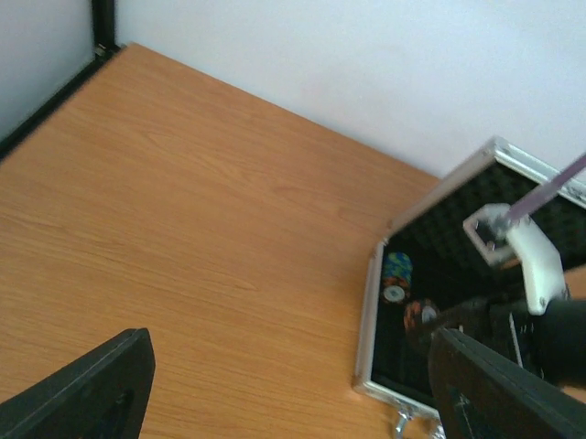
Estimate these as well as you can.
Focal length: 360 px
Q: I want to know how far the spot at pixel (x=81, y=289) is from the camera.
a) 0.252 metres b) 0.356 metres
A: b)
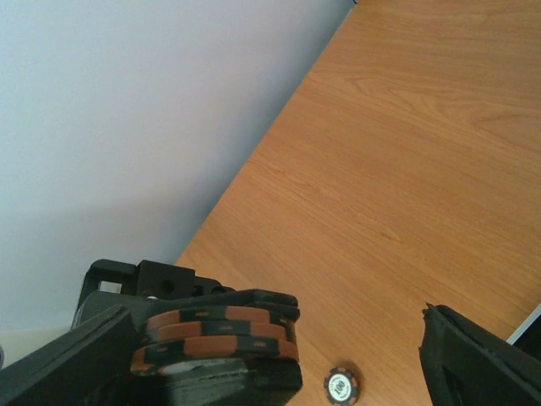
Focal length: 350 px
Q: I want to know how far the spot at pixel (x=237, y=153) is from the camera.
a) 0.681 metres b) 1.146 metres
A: a)
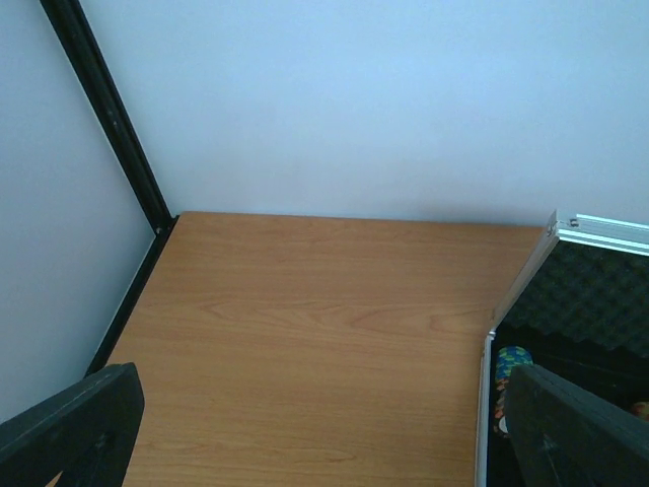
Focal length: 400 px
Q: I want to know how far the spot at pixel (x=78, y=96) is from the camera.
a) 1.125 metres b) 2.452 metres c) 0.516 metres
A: c)
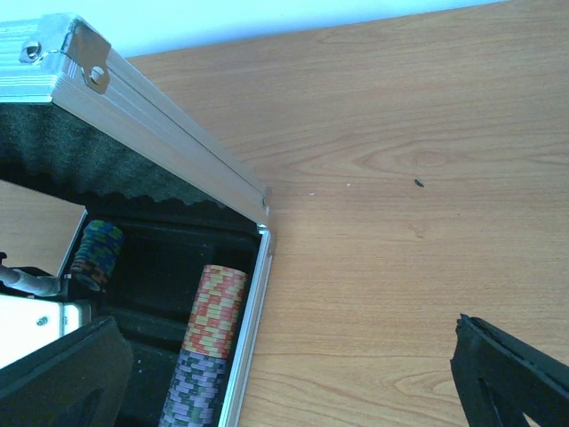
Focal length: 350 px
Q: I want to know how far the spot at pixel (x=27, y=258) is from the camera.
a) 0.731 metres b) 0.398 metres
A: b)
